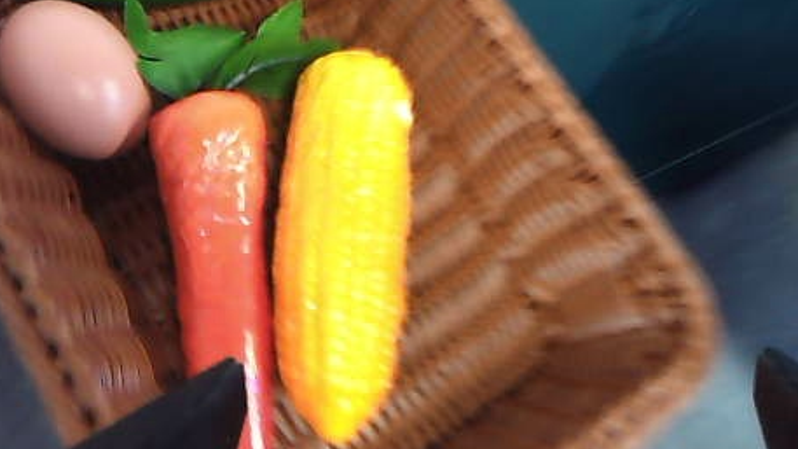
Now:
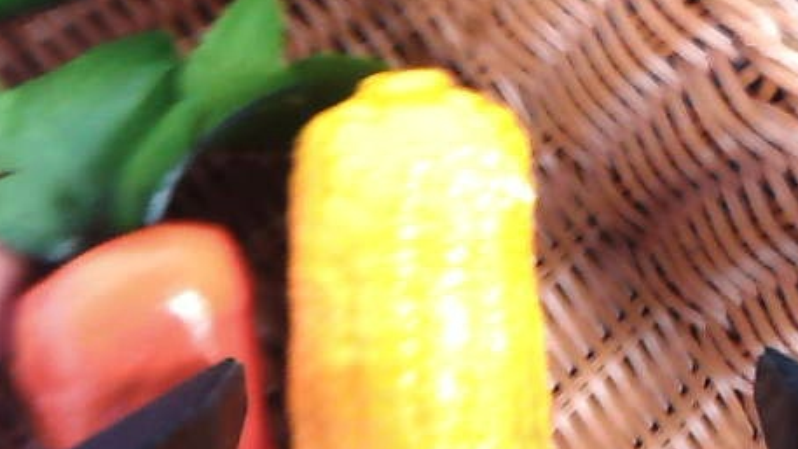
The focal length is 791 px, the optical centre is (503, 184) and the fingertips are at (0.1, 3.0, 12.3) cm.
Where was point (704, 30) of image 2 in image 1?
[493, 60]
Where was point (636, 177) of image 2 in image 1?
[458, 139]
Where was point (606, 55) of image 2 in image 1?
[448, 75]
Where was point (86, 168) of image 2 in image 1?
[197, 66]
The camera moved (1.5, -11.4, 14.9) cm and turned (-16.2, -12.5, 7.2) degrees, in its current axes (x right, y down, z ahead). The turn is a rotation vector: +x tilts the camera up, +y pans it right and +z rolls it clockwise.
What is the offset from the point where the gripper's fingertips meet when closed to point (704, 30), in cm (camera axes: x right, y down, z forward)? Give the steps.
Same point in image 1: (493, 60)
Lens distortion: small
Without the rotation = (493, 60) rotated by (16.2, 12.5, -7.2) degrees = (643, -201)
Shift in y = -201 - 30 = -231 px
Pixels from centre = -201 - 184 = -385 px
Depth = (focal length * move down - pixels from centre * move ahead) / shift = (791 * (-11.4) - (-385) * 14.9) / (-231) = (-9017.4 - (-5736.5)) / (-231) = -3280.9 / (-231) = 14.2 cm
Right of the camera = (x - centre x) * depth / focal length = (704 - 503) * 14.2 / 791 = 3.6 cm
Down from the camera = (y - centre y) * depth / focal length = (30 - 184) * 14.2 / 791 = -2.8 cm
Offset = (right, down, depth) - fingertips = (3.6, -2.8, 14.2) - (0.1, 3.0, 12.3) = (3.5, -5.8, 1.9) cm
Between the fingers? no
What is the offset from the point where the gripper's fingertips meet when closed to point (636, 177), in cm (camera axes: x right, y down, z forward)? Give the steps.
Same point in image 1: (458, 139)
Lens distortion: small
Without the rotation = (458, 139) rotated by (16.2, 12.5, -7.2) degrees = (614, -102)
Shift in y = -102 - 177 = -279 px
Pixels from centre = -102 - 184 = -286 px
Depth = (focal length * move down - pixels from centre * move ahead) / shift = (791 * (-11.4) - (-286) * 14.9) / (-279) = (-9017.4 - (-4261.4)) / (-279) = -4756 / (-279) = 17.0 cm
Right of the camera = (x - centre x) * depth / focal length = (636 - 503) * 17.0 / 791 = 2.9 cm
Down from the camera = (y - centre y) * depth / focal length = (177 - 184) * 17.0 / 791 = -0.2 cm
Offset = (right, down, depth) - fingertips = (2.9, -0.2, 17.0) - (0.1, 3.0, 12.3) = (2.8, -3.2, 4.7) cm
Between the fingers? no
